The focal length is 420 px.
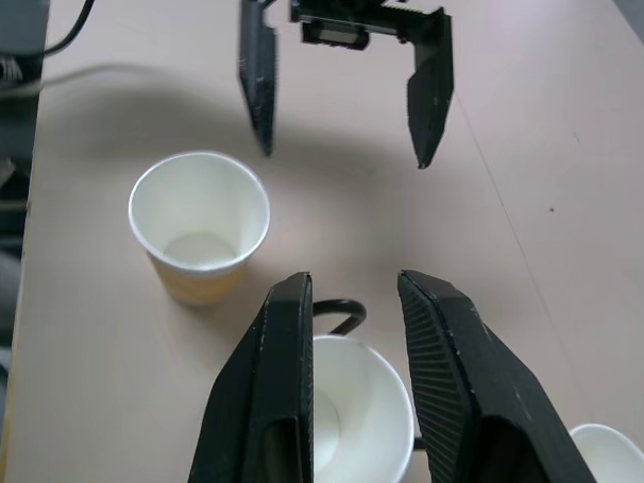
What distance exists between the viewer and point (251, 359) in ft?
0.231

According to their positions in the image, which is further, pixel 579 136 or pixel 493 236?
pixel 579 136

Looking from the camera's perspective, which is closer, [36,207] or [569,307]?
[36,207]

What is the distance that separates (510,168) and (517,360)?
0.423 metres

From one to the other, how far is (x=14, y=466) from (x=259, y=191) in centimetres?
20.1

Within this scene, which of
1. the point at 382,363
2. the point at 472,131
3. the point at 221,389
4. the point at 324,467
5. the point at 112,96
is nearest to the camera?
the point at 221,389

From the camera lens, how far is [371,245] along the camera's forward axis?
346mm

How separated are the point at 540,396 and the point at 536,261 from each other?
0.372 meters

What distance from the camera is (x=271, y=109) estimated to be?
0.178 metres

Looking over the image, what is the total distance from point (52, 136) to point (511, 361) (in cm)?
35.7

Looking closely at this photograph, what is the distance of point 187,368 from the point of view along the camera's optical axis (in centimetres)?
26.8

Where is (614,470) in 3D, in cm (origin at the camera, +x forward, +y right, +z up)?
(25.1, 17.1, -13.4)

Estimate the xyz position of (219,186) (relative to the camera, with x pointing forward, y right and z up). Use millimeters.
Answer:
(268, -65, 35)

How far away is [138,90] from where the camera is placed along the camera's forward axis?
1.173 feet

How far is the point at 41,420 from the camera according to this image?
23.5 cm

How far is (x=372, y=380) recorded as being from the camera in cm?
22.5

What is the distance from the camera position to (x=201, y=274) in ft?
0.756

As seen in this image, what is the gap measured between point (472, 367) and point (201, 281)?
20.1 centimetres

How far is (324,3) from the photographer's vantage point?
0.201m

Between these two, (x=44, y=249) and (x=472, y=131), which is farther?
(x=472, y=131)

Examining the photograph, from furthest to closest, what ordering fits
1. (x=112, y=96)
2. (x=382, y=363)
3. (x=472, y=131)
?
(x=472, y=131) > (x=112, y=96) > (x=382, y=363)

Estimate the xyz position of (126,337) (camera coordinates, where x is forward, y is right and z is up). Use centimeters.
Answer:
(26.8, -12.5, -6.2)

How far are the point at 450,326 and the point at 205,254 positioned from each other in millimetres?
258
